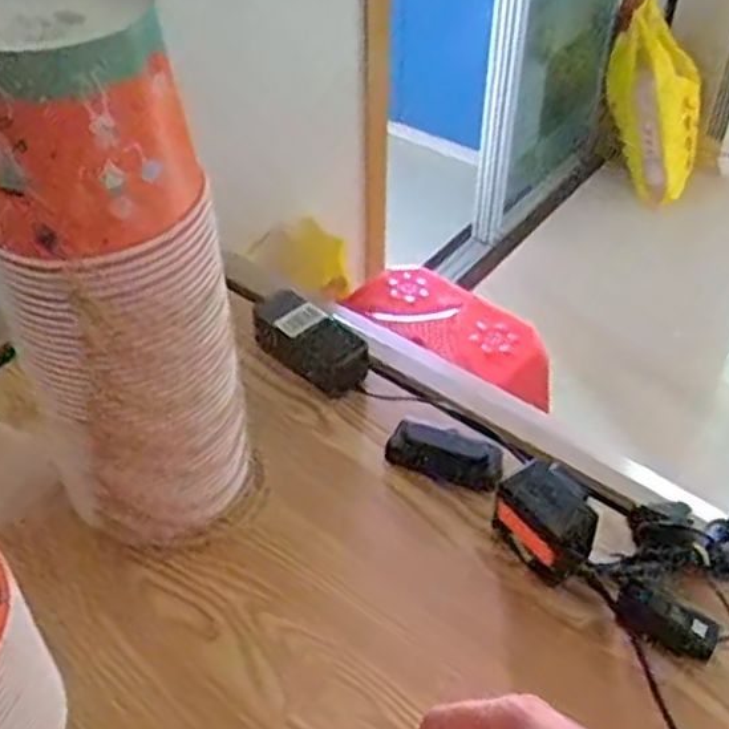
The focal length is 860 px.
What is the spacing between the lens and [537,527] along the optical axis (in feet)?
2.334

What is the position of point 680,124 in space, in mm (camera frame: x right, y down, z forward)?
(874, -664, 2351)

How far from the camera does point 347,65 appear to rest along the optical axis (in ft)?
4.909

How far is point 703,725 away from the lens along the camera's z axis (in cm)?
64.8

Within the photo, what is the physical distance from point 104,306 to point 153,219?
2.65 inches

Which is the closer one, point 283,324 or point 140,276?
point 140,276

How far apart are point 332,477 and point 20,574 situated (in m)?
0.277

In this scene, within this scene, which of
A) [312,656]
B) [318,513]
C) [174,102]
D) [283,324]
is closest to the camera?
[174,102]

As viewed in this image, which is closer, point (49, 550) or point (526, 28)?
point (49, 550)

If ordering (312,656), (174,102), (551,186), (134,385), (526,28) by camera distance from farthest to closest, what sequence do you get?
(551,186) → (526,28) → (312,656) → (134,385) → (174,102)

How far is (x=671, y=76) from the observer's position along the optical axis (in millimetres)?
2284

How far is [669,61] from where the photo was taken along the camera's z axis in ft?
7.484

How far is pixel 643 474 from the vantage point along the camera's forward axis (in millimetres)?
830

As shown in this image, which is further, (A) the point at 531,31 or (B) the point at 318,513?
(A) the point at 531,31

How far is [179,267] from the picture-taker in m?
0.596

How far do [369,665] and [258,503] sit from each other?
0.177m

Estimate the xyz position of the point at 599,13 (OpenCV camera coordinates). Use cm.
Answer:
(60.4, -90.1, 217.9)

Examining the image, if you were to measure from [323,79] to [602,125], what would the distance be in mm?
1238

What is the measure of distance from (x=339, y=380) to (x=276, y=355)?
76 mm

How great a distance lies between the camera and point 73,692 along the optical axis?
668 mm

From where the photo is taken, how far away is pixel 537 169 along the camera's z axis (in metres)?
2.571

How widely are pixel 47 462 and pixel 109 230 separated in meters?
0.328

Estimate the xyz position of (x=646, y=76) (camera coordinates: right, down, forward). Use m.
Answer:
(0.768, -0.786, 2.316)
